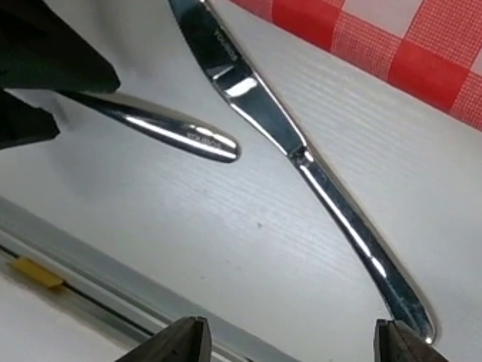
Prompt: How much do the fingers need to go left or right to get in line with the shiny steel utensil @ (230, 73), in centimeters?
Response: Left: 3.4 cm

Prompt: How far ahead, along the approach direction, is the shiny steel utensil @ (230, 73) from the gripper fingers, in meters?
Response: Approximately 0.159 m

